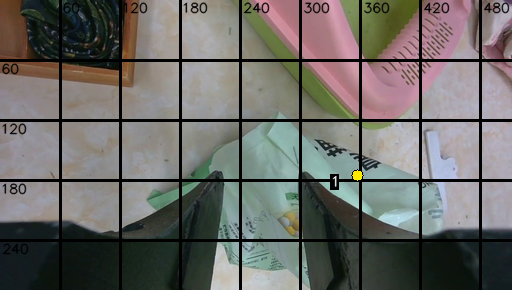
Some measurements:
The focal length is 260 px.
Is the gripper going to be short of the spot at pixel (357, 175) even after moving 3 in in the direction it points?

No

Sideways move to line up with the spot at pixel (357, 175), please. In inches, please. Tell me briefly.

Roughly 3.4 in to the right for the spot at pixel (357, 175).

